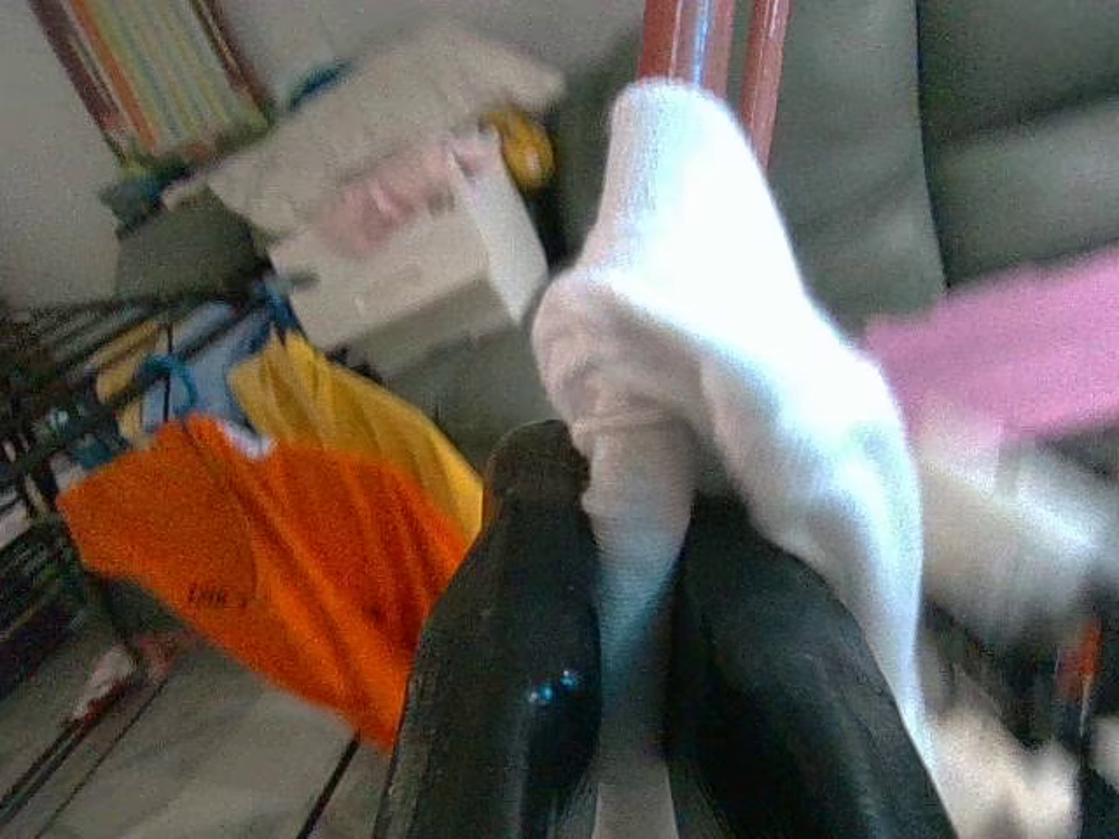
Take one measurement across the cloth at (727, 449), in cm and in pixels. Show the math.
Actual span ≈ 3.1 cm
Opposite edges: (592, 467), (900, 427)
Span in the image = √((900 - 592)² + (467 - 427)²) = 311 px
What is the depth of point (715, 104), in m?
0.08
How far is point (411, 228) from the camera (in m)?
1.10
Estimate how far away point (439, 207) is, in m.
1.09
